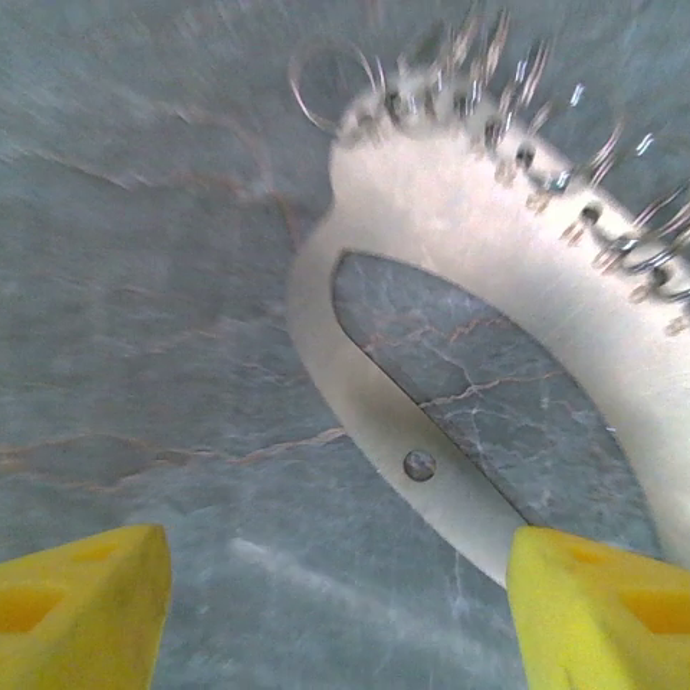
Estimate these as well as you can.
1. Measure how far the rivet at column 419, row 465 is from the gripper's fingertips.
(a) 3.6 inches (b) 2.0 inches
b
